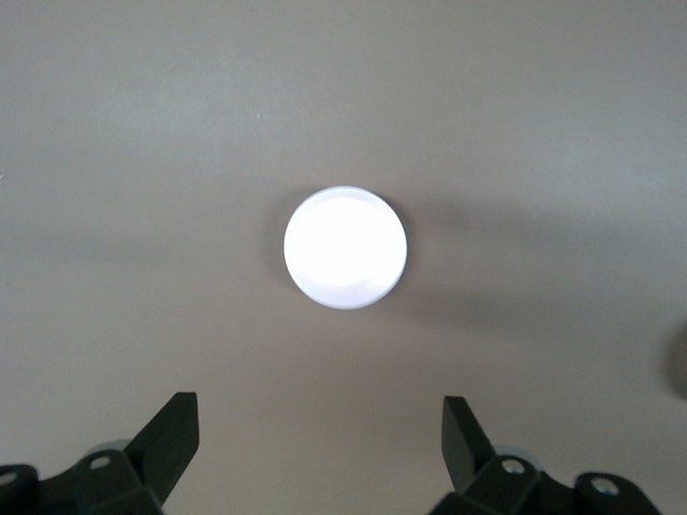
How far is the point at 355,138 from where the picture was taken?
1.407 ft

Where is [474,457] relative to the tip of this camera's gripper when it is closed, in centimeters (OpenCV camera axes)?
(4.6, -0.8, -5.0)

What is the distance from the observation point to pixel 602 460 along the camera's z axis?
19.61 inches

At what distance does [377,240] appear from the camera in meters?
0.446

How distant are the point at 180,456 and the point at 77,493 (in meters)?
0.042

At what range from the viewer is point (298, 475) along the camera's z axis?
0.516m

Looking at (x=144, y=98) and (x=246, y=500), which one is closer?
(x=144, y=98)

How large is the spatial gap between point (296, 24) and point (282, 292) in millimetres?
276

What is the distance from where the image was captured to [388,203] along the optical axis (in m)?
0.444

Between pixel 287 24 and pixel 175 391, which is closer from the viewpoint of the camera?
pixel 287 24

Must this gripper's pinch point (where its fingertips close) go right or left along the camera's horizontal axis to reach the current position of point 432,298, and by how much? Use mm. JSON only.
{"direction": "right", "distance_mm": 105}

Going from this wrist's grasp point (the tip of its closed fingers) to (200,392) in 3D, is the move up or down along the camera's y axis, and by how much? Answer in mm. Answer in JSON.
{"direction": "down", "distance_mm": 94}

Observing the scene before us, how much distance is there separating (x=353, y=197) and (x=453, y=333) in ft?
0.624

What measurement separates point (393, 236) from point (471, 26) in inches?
8.61

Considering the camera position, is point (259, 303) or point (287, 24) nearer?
point (287, 24)

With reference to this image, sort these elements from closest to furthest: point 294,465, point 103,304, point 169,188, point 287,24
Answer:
point 287,24 < point 169,188 < point 103,304 < point 294,465

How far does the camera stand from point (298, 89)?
419 mm

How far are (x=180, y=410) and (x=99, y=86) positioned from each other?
16.36 inches

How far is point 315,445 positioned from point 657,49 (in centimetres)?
56.0

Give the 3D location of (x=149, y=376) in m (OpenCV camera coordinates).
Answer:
(-0.236, 0.136, 0.495)

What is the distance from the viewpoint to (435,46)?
0.407 m

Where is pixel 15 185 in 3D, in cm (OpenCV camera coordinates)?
(-35.9, -8.4, 44.7)

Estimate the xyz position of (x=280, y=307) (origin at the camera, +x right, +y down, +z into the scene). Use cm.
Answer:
(-7.5, 5.1, 47.2)

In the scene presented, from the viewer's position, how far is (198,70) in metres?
0.416

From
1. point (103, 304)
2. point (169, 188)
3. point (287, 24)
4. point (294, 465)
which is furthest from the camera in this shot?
point (294, 465)

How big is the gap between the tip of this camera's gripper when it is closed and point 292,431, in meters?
0.374

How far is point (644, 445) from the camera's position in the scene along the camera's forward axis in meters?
0.493
